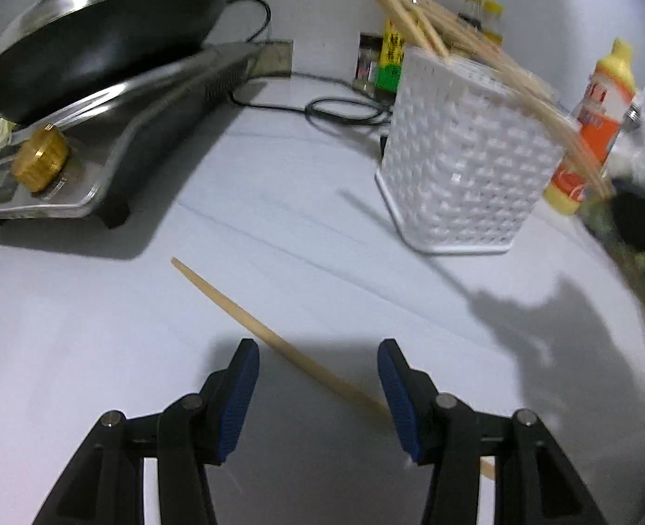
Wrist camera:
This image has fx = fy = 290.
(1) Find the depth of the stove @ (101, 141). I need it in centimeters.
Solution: 12cm
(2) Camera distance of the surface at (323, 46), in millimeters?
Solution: 416mm
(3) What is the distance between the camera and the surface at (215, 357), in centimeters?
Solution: 13cm
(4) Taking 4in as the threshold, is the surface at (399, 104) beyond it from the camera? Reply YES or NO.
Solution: YES
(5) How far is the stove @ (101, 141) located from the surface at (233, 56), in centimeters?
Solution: 22cm
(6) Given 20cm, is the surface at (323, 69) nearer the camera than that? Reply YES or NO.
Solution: NO
